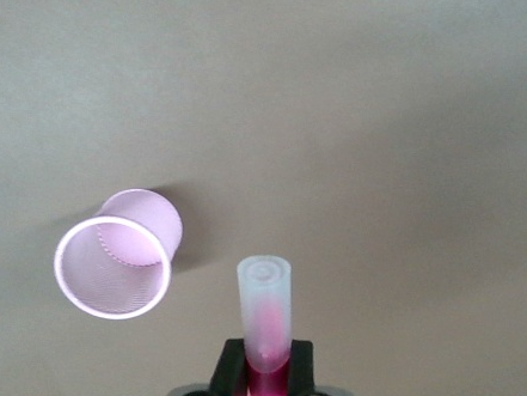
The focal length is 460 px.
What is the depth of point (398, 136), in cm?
46.2
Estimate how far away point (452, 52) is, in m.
0.442
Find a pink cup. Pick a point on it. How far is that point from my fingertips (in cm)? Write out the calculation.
Where the fingertips would meet: pixel (267, 386), depth: about 16.4 cm
Pink cup: pixel (153, 224), depth: about 38.8 cm
Ahead = object depth - fingertip depth = 38.8 - 16.4 = 22.4 cm
Right of the fingertips: about -10.9 cm
Down from the fingertips: about -5.1 cm
Distance = sqrt(ahead^2 + right^2 + down^2) = sqrt(22.4^2 + (-10.9)^2 + (-5.1)^2) = 25.4 cm
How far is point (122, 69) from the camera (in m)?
0.419
